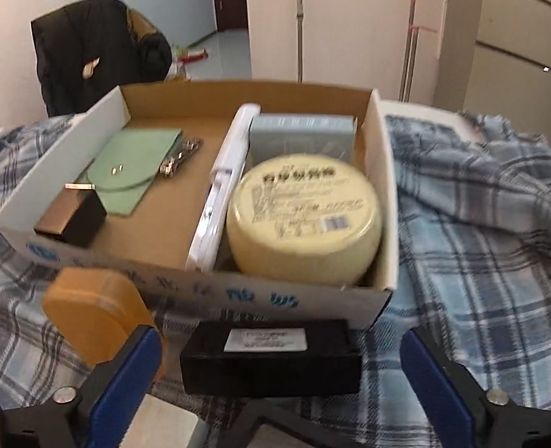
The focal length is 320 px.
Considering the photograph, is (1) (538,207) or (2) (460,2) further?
(2) (460,2)

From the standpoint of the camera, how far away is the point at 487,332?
13.8cm

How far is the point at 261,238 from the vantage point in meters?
0.13

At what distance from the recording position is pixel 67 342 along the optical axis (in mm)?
138

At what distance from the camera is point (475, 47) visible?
0.82 meters

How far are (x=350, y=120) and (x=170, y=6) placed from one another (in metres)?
3.43

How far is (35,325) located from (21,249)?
0.185ft

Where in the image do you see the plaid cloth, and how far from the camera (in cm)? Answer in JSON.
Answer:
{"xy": [514, 257], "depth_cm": 17.0}

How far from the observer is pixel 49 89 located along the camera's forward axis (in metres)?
1.10

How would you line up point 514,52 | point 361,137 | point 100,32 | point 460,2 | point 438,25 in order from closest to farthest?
1. point 361,137
2. point 514,52
3. point 460,2
4. point 100,32
5. point 438,25

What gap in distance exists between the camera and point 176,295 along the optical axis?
14.6 cm

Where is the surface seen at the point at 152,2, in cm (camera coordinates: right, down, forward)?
(-114.1, -208.6, 231.5)

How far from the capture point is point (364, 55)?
1350mm

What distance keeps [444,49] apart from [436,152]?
134.6 cm

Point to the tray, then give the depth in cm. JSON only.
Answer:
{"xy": [195, 289], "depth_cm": 13.7}

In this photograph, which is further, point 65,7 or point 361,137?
point 65,7

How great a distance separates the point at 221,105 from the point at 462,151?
0.683 feet

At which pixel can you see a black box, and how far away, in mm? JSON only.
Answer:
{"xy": [269, 356], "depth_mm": 107}

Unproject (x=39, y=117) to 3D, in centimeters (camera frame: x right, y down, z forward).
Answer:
(-143.6, -67.2, 149.1)

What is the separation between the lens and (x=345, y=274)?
12.7 centimetres
